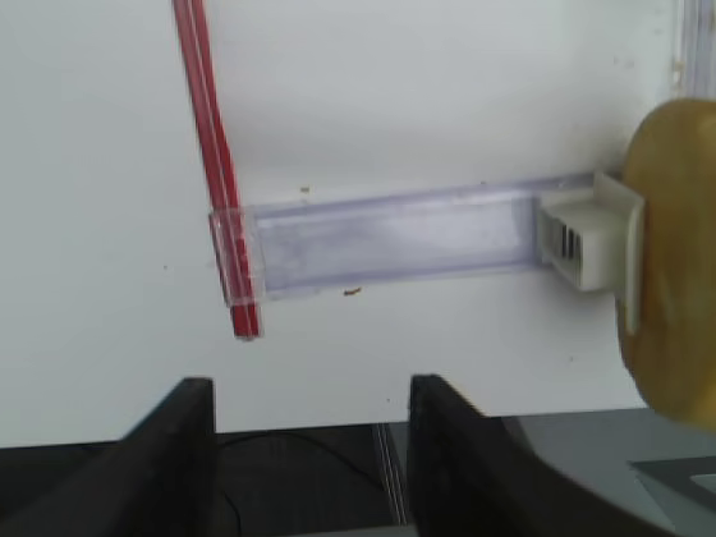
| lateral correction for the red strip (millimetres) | left: 40 |
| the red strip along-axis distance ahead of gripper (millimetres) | 131 |
